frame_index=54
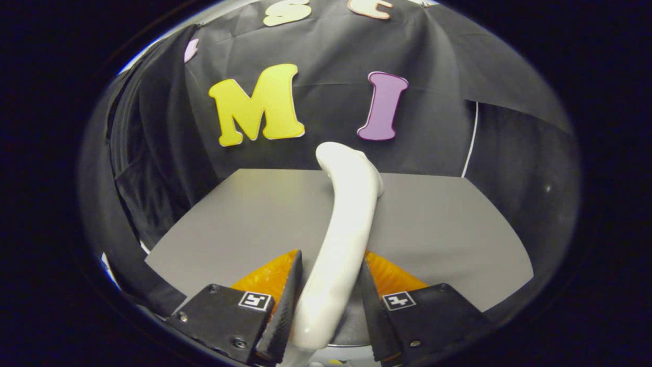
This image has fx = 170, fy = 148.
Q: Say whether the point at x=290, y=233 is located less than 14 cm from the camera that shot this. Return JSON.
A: {"estimate": false}
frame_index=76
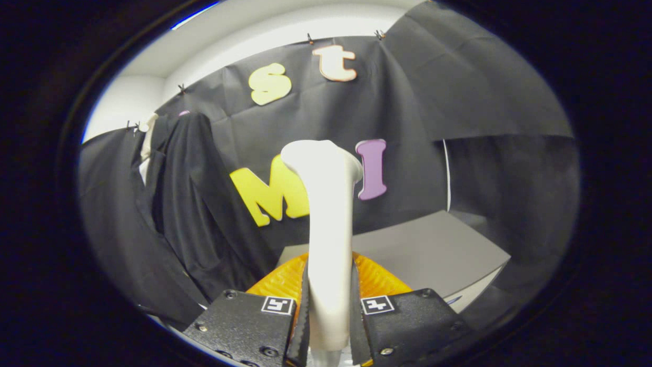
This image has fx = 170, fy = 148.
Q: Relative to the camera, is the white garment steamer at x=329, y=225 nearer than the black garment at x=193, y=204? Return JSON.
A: {"estimate": true}
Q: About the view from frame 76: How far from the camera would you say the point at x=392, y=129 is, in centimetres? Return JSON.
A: {"estimate_cm": 70.2}
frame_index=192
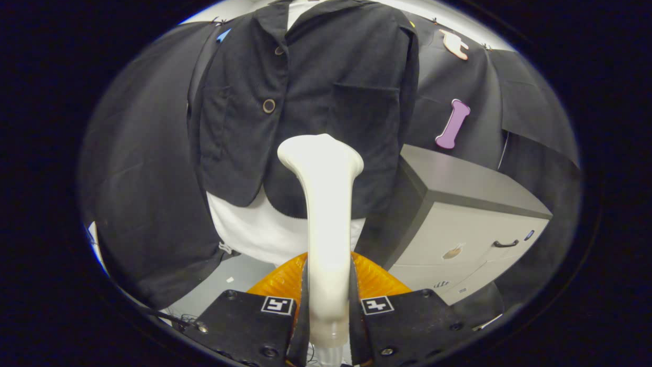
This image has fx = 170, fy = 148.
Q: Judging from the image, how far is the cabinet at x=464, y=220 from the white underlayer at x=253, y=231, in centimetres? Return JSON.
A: {"estimate_cm": 38.0}
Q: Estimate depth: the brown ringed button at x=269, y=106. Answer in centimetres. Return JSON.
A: {"estimate_cm": 22.0}
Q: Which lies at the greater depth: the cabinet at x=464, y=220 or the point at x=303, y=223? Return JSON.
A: {"estimate": "point at x=303, y=223"}
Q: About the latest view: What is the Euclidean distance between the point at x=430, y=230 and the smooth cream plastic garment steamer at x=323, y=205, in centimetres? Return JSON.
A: {"estimate_cm": 16.9}
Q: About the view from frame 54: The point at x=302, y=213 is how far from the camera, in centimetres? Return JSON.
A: {"estimate_cm": 21.6}
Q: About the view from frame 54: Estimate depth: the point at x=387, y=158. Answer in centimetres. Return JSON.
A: {"estimate_cm": 66.4}
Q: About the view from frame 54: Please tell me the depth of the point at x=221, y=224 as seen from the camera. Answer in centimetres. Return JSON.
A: {"estimate_cm": 19.0}
